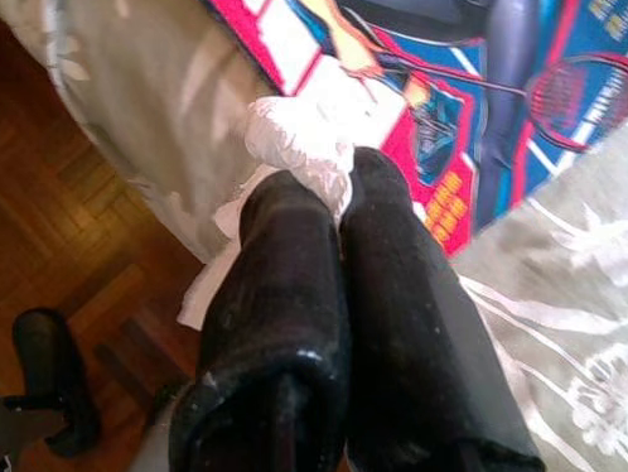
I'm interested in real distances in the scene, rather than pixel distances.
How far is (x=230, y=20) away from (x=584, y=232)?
196mm

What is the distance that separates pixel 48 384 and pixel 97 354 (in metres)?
0.068

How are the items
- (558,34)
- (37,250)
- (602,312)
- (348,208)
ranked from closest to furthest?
(348,208) < (558,34) < (602,312) < (37,250)

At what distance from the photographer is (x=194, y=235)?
29.1 centimetres

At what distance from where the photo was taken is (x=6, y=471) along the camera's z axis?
45.4 centimetres

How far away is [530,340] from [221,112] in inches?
7.57

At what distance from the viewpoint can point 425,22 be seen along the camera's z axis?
0.749ft

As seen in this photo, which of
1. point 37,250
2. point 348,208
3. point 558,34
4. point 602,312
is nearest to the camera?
point 348,208

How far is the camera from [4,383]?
68.8 centimetres

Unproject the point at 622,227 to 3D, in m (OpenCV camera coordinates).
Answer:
(0.150, -0.004, 0.245)

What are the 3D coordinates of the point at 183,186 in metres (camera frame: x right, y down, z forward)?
(-0.071, -0.027, 0.274)

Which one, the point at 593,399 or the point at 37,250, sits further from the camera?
the point at 37,250

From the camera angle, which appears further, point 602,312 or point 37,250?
point 37,250

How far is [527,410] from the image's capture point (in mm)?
260

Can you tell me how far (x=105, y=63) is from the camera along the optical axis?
0.858ft

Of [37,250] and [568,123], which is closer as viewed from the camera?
[568,123]

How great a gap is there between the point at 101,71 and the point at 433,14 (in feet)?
0.559

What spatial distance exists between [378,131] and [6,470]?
459 mm

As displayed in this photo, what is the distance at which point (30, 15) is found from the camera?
266mm

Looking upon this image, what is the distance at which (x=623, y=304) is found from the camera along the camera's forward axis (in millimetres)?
253

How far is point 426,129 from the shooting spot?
23.1cm

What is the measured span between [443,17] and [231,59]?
3.95 inches

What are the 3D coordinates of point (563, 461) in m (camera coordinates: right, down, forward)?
(0.129, 0.117, 0.261)
